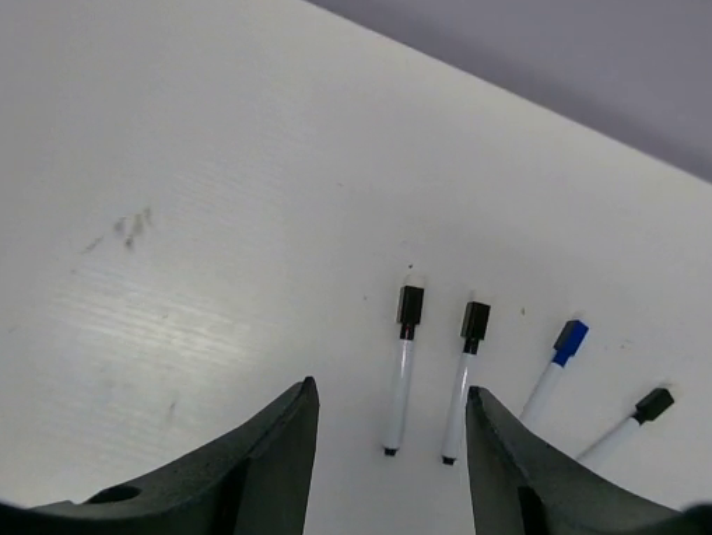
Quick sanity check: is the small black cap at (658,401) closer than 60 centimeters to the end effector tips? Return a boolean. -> true
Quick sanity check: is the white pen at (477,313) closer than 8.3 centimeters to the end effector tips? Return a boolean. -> false
